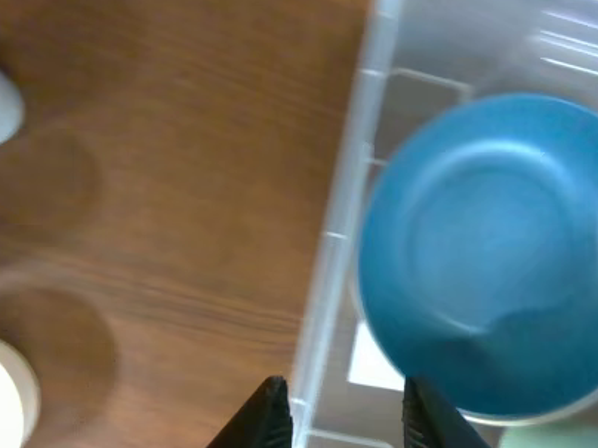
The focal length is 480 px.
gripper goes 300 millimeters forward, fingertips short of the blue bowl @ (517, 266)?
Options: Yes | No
No
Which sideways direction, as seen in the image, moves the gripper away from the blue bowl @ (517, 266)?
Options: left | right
left
